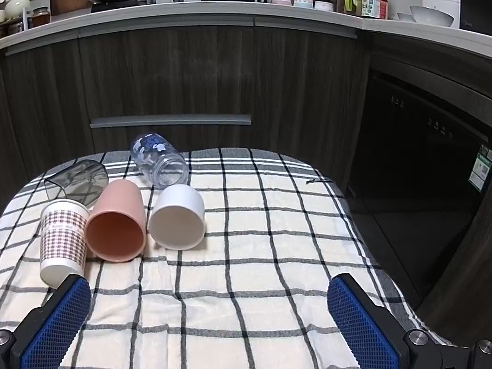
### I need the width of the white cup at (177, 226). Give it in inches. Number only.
2.5

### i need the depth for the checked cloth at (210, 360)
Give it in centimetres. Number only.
23.0

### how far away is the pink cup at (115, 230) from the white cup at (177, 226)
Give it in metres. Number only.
0.082

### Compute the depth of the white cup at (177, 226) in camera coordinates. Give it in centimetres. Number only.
34.1

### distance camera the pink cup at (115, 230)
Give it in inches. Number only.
13.8

